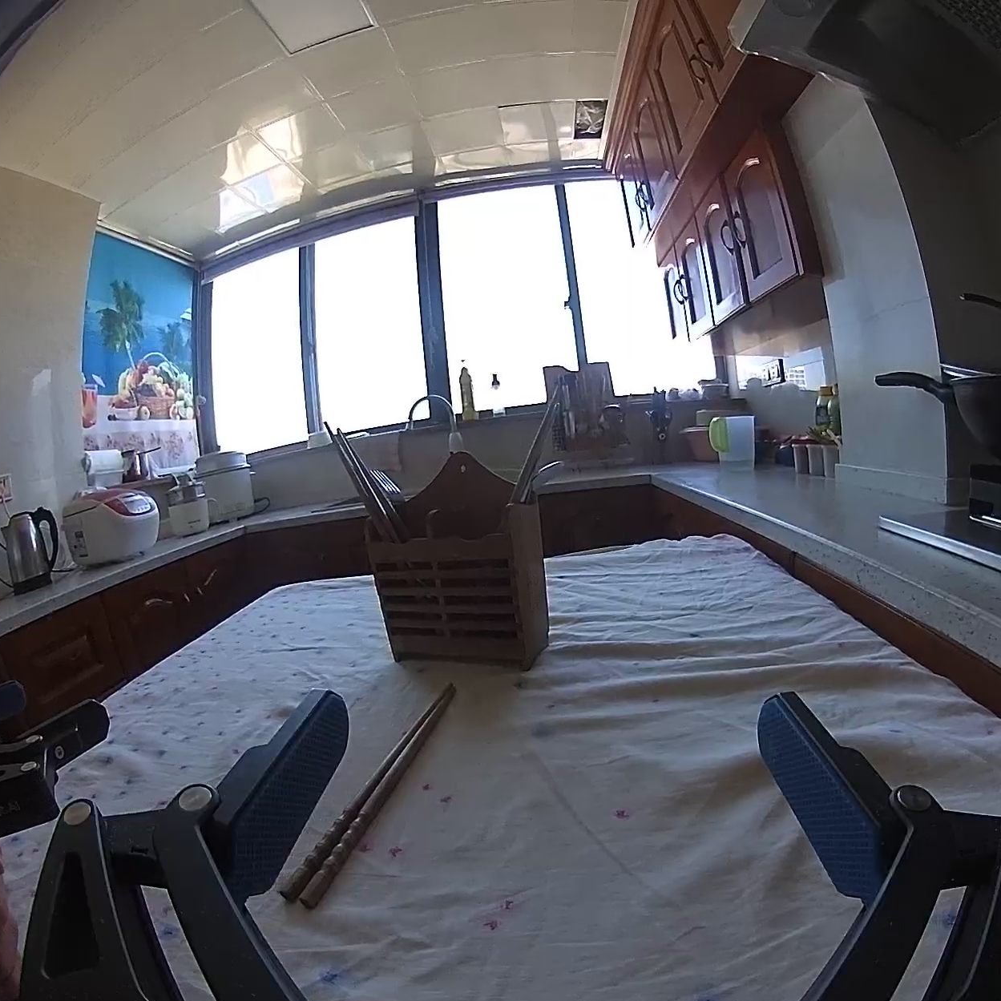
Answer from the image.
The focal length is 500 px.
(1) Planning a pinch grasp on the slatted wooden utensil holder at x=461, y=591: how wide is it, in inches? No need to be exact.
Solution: The slatted wooden utensil holder at x=461, y=591 has a width of 6 inches.
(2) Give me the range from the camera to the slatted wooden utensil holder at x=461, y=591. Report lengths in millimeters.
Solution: The range from the camera to the slatted wooden utensil holder at x=461, y=591 is 412 millimeters.
